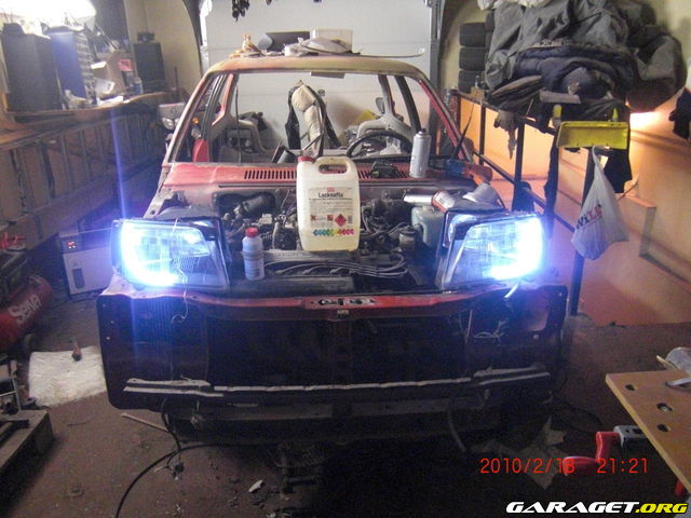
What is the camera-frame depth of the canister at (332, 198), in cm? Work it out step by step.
Edge pixels: (328, 156), (328, 252)
Actual span parallel to the image plane ≈ 30.7 cm
Span in pixels = 252 − 156 = 96 px
Focal length ≈ 560 px
Depth = focal length × actual span ÷ span in pixels = 560 × 30.7 ÷ 96 = 179.1 cm
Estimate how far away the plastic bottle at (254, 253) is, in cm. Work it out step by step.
Edge pixels: (251, 226), (254, 280)
Actual span parallel to the image plane ≈ 15.6 cm
Span in pixels = √((254 − 251)² + (280 − 226)²) = 54 px
Depth = focal length × actual span ÷ span in pixels = 560 × 15.6 ÷ 54 = 161.8 cm
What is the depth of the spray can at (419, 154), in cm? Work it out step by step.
Edge pixels: (423, 129), (417, 179)
Actual span parallel to the image plane ≈ 19.7 cm
Span in pixels = √((423 − 417)² + (179 − 129)²) = 50 px
Depth = focal length × actual span ÷ span in pixels = 560 × 19.7 ÷ 50 = 220.6 cm
